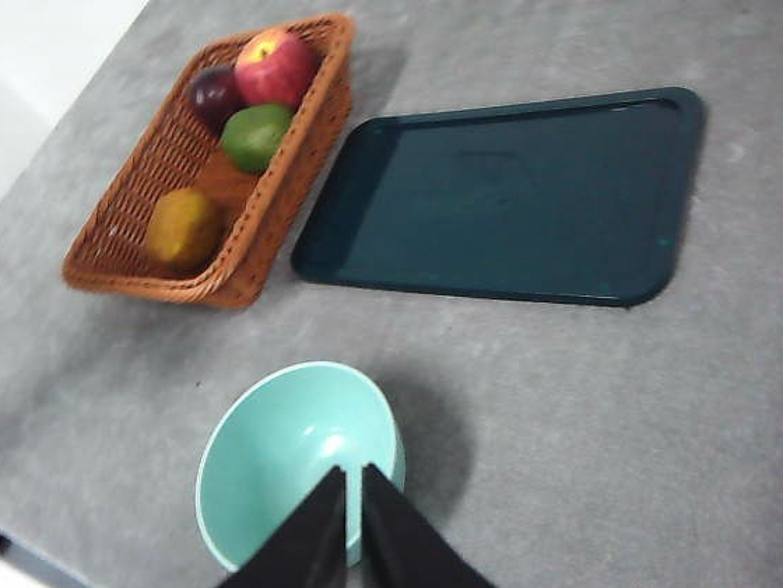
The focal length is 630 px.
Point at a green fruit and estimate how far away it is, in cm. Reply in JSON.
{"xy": [253, 132], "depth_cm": 51.0}
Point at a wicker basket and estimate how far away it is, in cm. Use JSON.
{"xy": [176, 154], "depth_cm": 59.3}
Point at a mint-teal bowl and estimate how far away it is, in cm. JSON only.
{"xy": [316, 416], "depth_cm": 38.6}
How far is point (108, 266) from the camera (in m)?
0.549
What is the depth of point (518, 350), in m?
0.368
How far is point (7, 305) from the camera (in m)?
0.661
